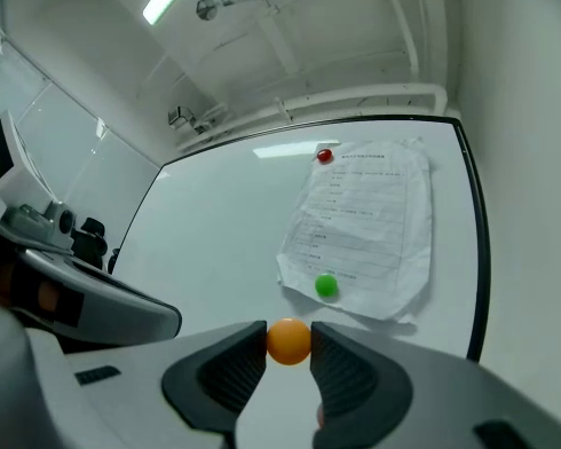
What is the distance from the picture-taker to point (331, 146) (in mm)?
335

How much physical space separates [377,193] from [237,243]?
25.9cm

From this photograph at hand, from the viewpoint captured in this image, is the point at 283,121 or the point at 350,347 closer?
the point at 350,347

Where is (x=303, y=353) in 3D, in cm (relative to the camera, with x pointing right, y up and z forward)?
(1.6, -8.7, 9.9)

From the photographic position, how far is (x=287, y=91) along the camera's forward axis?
1991mm

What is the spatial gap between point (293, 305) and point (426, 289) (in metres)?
0.176

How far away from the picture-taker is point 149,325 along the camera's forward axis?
0.241ft

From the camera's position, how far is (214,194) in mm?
440

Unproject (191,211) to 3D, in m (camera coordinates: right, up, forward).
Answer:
(-0.248, 0.040, 0.458)

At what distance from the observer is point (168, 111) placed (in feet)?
7.593

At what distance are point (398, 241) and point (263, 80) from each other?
2.686m

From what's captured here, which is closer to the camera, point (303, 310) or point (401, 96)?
point (303, 310)

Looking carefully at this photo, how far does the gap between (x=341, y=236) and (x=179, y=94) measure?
3587mm

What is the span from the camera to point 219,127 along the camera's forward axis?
1979 millimetres

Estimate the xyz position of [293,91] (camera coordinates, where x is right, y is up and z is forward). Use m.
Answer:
(0.157, 1.729, 1.965)

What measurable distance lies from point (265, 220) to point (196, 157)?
0.506 m

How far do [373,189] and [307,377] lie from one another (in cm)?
28.8

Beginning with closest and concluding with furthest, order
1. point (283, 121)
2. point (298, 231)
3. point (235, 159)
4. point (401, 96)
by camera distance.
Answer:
point (298, 231), point (235, 159), point (401, 96), point (283, 121)

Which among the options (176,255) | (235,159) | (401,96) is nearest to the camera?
(176,255)

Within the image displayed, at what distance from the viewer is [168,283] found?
0.374 metres

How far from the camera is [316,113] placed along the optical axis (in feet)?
4.924

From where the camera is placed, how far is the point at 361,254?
21.8 centimetres

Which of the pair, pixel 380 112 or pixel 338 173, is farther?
pixel 380 112
